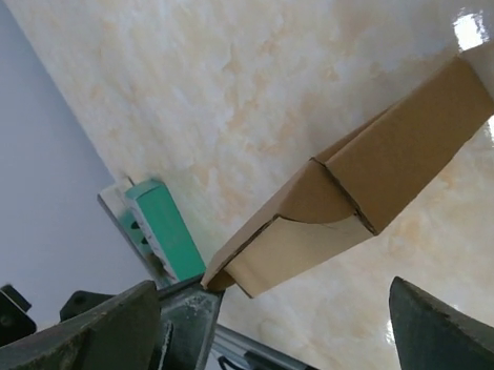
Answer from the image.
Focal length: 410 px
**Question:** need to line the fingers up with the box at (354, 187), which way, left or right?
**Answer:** Easy: right.

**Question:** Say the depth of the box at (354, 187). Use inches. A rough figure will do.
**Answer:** It's 5 in away.

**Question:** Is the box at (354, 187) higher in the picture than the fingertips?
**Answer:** Yes.

